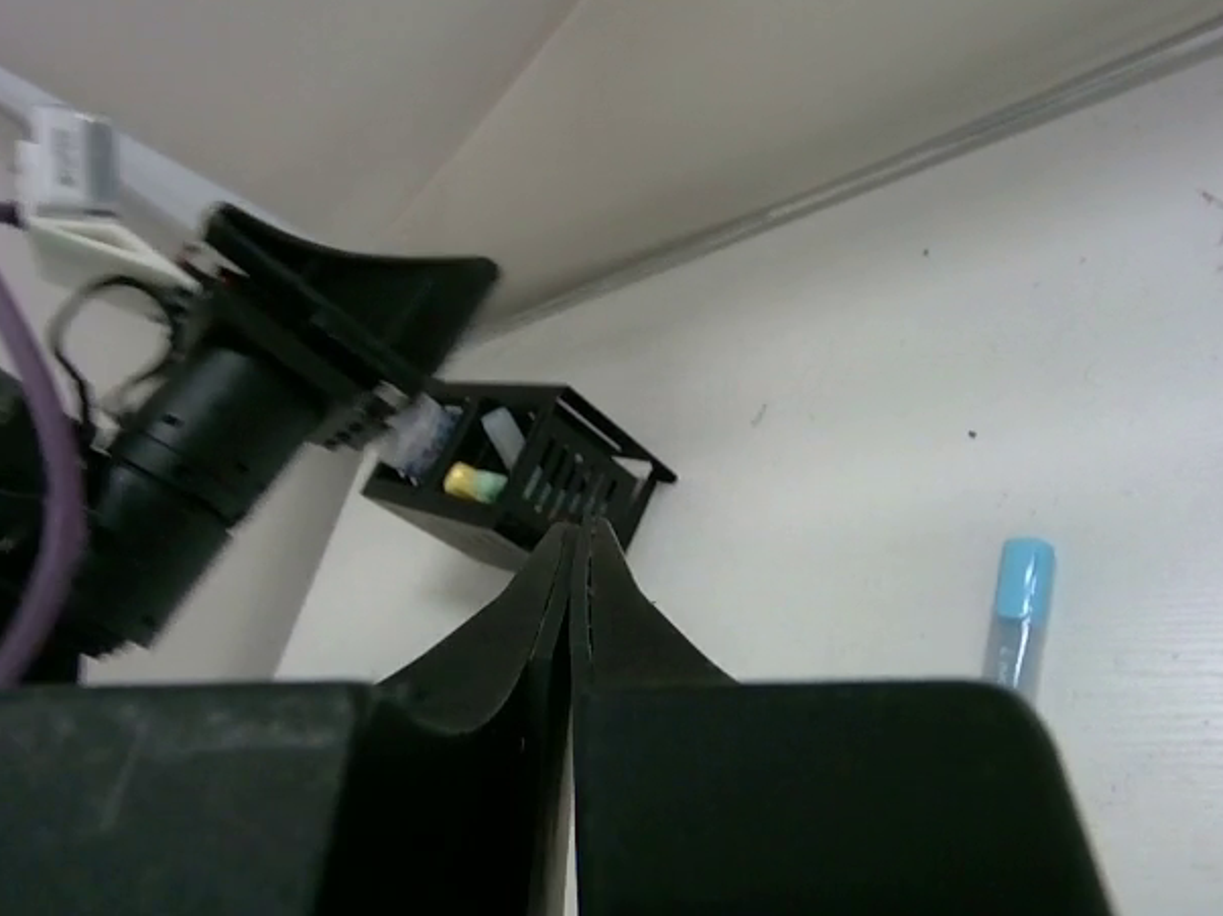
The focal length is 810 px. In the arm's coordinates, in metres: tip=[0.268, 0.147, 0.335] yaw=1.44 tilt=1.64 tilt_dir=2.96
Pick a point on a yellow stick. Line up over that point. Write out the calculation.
Yellow stick: pixel (470, 482)
Going straight down, the gripper lands at: (1078, 902)
Error right in the picture ~ -0.251 m
Error up in the picture ~ 0.268 m
Picture right, in the arm's axes = (cos(yaw), sin(yaw)) = (cos(1.44), sin(1.44)) = (0.130, 0.991)
Picture up, in the arm's axes = (-sin(yaw), cos(yaw)) = (-0.991, 0.130)
Move = error right * picture right + error up * picture up = -0.251 * (0.130, 0.991) + 0.268 * (-0.991, 0.130) = (-0.298, -0.214) m
Goal = tip + move = (0.268, 0.147) + (-0.298, -0.214) = (-0.030, -0.067) m
Length of the move = sqrt((-0.298)**2 + (-0.214)**2) = 0.367 m
Lined up already (within 0.02 m)? 0.367 >= 0.02, so no
